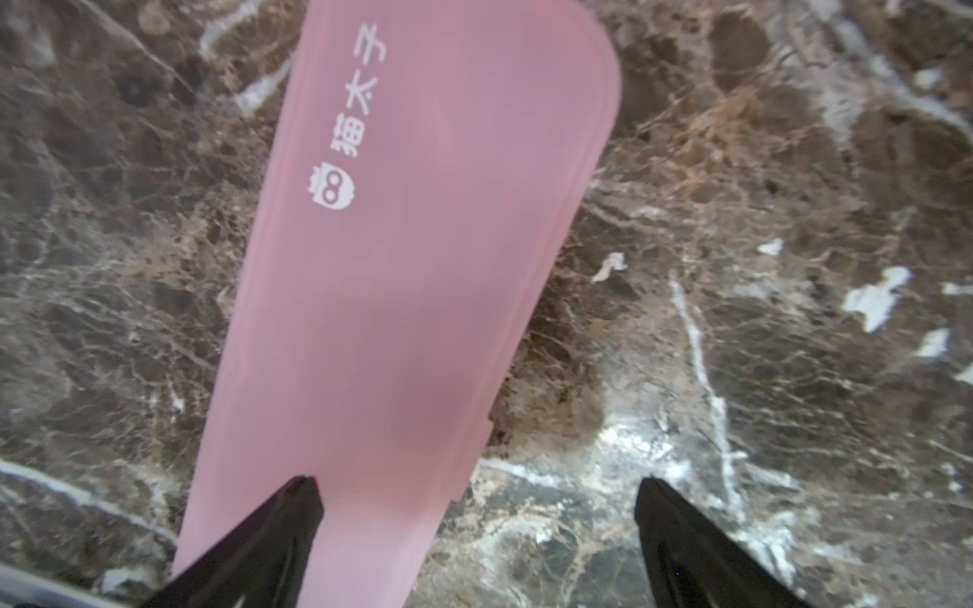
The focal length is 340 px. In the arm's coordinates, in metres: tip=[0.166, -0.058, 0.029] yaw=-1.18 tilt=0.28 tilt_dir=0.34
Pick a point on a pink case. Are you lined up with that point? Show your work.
Pink case: at (484, 178)
Where the gripper would land: (475, 464)
Offset right in the image ≈ 0.003 m
Offset up in the image ≈ 0.080 m
Image right, in the arm's axes = (cos(yaw), sin(yaw)) = (cos(-1.18), sin(-1.18)) = (0.381, -0.925)
Image up, in the arm's axes = (-sin(yaw), cos(yaw)) = (0.925, 0.381)
Move = offset right × image right + offset up × image up = 0.003 × (0.381, -0.925) + 0.080 × (0.925, 0.381) = (0.075, 0.028) m
Goal = tip + move = (0.166, -0.058) + (0.075, 0.028) = (0.241, -0.030) m
Length of the move = √(0.075² + 0.028²) = 0.080 m
Lined up (within 0.02 m)? 0.080 ≥ 0.02, so no
